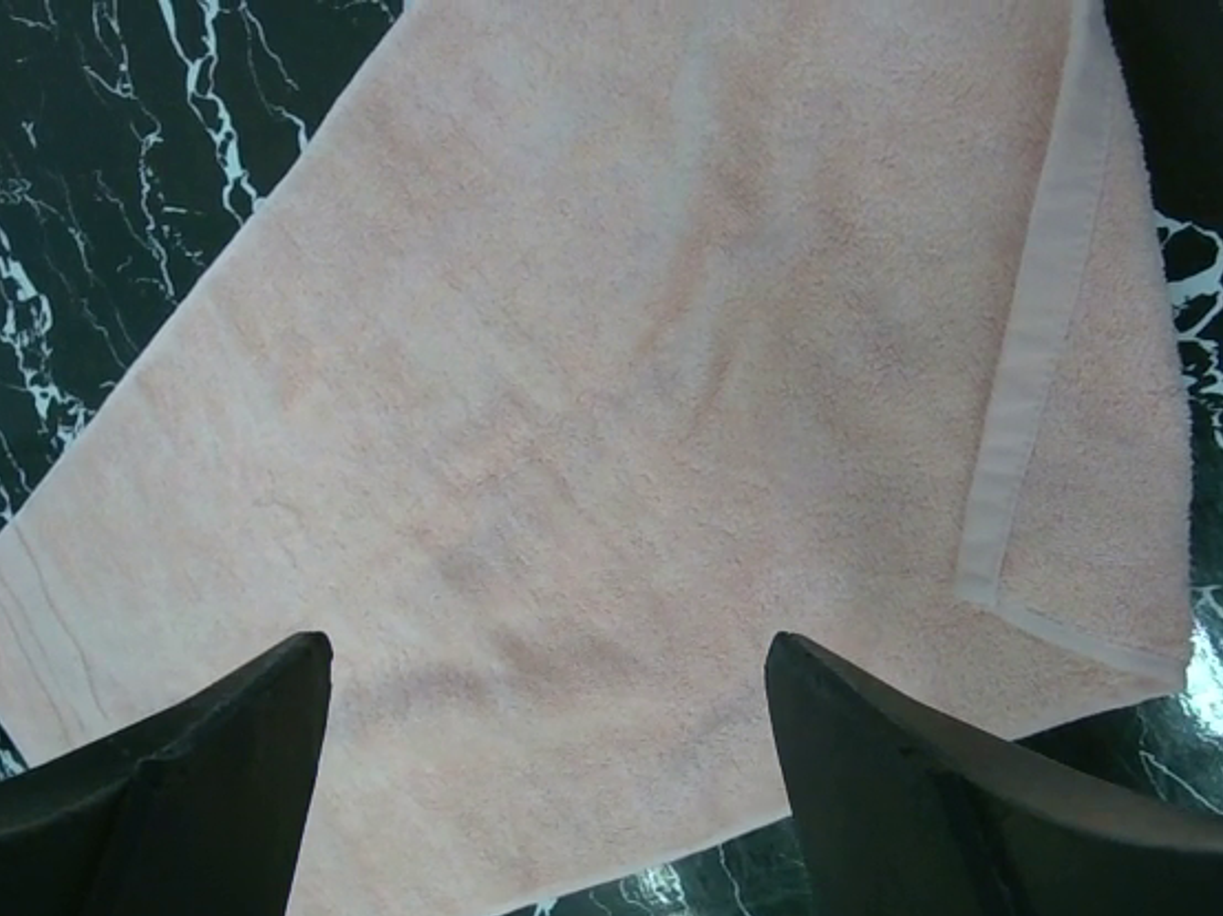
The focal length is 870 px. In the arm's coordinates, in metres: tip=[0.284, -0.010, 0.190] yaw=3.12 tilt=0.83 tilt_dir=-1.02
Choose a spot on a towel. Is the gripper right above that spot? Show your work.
Towel: pixel (652, 336)
Where the gripper would land: (812, 508)
Gap right in the image: about -0.058 m
Gap up in the image: about 0.059 m
Image right, in the arm's axes = (cos(yaw), sin(yaw)) = (cos(3.12), sin(3.12)) = (-1.000, 0.022)
Image up, in the arm's axes = (-sin(yaw), cos(yaw)) = (-0.022, -1.000)
Move = gap right * image right + gap up * image up = -0.058 * (-1.000, 0.022) + 0.059 * (-0.022, -1.000) = (0.057, -0.060) m
Goal = tip + move = (0.284, -0.010) + (0.057, -0.060) = (0.341, -0.070) m
Length of the move = sqrt(0.057^2 + (-0.060)^2) = 0.083 m
Lined up (within 0.02 m)? 0.083 >= 0.02, so no
